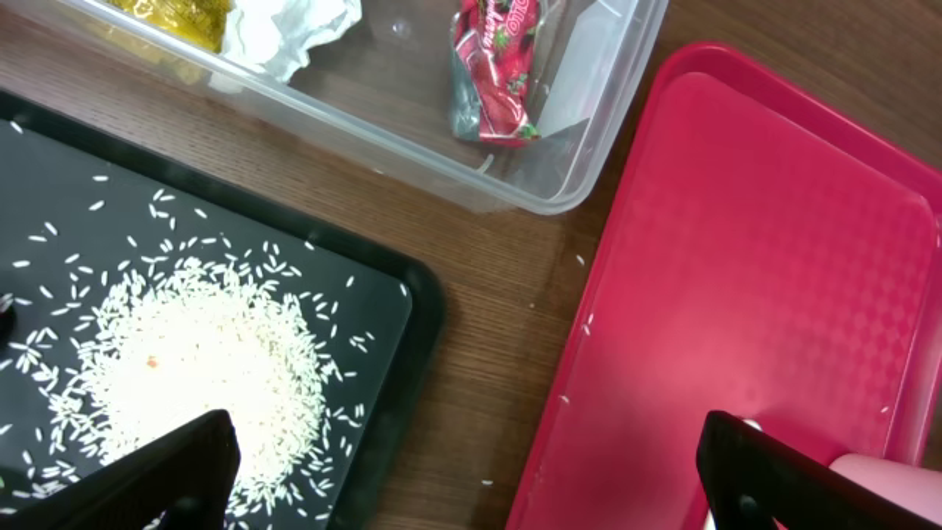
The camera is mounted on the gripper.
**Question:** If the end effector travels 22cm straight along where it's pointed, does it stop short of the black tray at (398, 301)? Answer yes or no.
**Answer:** No.

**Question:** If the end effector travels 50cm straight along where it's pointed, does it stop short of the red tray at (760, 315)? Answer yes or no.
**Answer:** No.

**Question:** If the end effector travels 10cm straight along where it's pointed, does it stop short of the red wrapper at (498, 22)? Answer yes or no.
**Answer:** Yes.

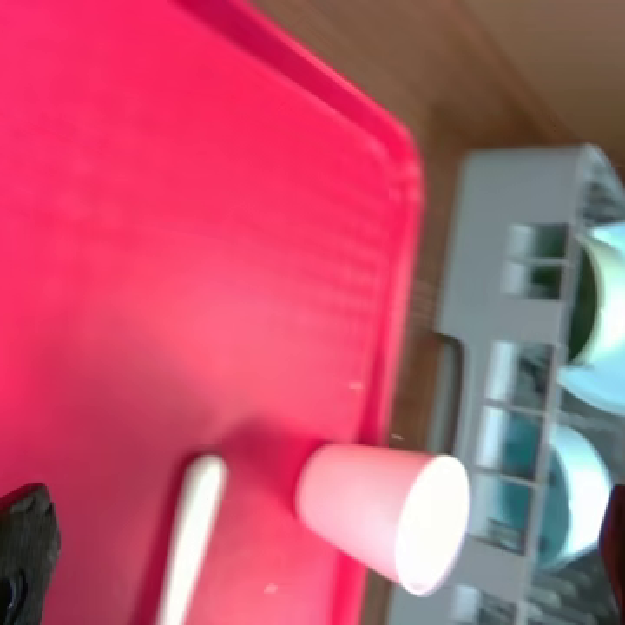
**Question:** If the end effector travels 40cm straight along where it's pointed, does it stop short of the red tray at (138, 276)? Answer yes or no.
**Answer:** No.

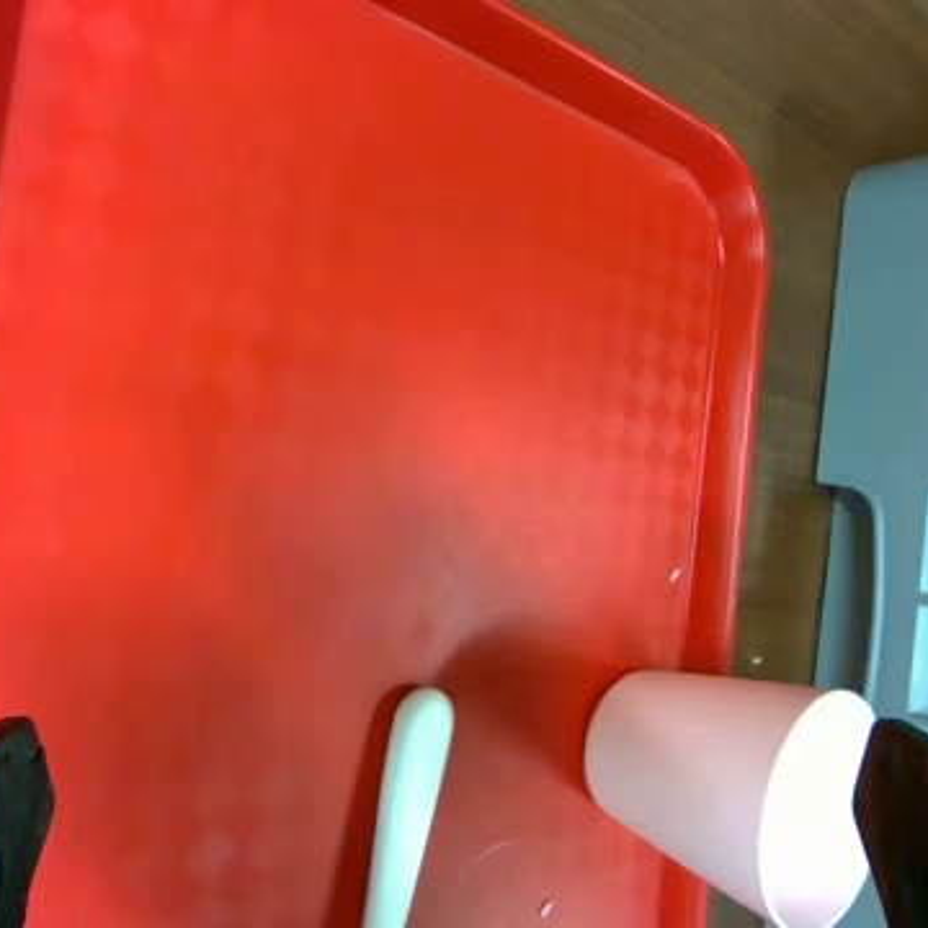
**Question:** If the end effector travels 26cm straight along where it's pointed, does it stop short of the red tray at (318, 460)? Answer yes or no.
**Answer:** No.

